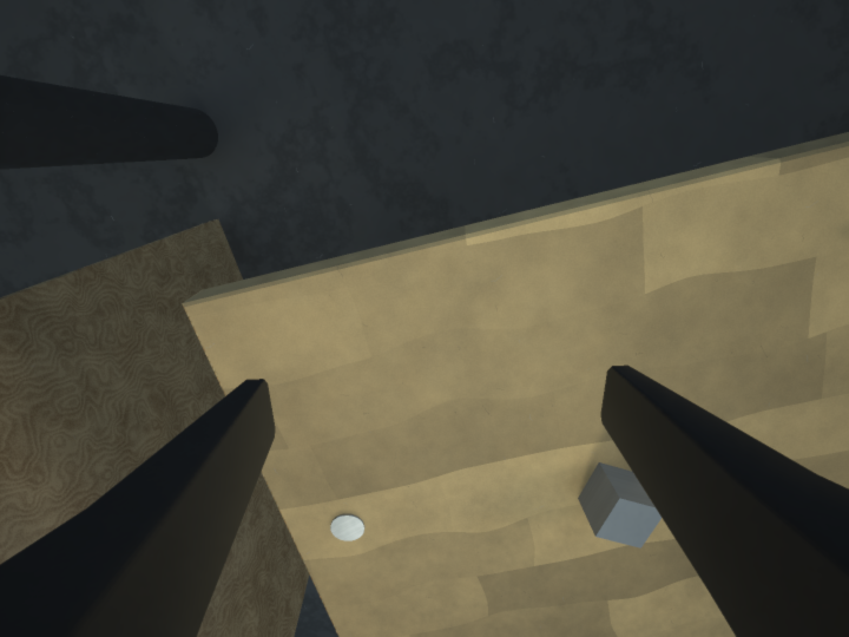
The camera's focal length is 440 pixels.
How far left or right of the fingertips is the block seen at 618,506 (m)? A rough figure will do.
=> right 0.12 m
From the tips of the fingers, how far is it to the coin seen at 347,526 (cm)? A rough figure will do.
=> around 25 cm
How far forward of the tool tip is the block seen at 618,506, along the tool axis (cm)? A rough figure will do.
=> around 11 cm
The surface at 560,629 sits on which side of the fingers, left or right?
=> right
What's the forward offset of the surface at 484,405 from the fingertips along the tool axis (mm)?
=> around 144 mm
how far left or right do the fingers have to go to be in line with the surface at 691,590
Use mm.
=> right 215 mm
